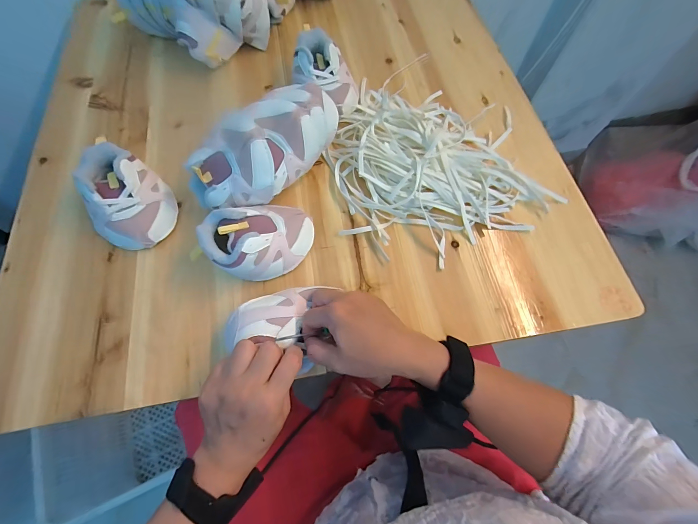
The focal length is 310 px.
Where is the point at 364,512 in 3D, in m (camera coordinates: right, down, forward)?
(0.018, 0.279, 0.348)

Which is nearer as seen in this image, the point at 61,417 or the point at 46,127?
the point at 61,417

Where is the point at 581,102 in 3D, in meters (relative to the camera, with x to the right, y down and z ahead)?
(0.843, -0.576, 1.135)

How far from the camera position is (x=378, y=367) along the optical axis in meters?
0.280

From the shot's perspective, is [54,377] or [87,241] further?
[87,241]

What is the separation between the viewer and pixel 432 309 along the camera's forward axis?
14.75 inches

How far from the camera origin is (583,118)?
1204mm

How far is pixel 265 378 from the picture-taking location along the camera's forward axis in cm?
28.4

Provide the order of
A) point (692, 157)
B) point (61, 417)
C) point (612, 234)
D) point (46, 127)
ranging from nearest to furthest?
point (61, 417) → point (46, 127) → point (692, 157) → point (612, 234)

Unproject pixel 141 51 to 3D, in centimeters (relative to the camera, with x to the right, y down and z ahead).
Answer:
(-36.8, -37.4, 55.6)

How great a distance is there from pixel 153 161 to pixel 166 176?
0.128 feet

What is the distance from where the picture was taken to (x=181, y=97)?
0.511 metres

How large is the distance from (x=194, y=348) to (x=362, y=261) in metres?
0.222

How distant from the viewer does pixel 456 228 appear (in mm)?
414

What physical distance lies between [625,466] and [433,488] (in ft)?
0.630

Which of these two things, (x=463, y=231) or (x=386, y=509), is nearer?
(x=386, y=509)

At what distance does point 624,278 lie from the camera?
0.390 m

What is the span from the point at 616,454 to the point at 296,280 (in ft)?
1.103

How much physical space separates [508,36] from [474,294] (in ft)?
3.374

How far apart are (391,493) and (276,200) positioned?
38.9 centimetres

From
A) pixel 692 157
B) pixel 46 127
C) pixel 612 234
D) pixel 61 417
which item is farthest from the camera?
pixel 612 234

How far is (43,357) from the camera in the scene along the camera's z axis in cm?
35.5

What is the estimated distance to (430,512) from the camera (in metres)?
0.276
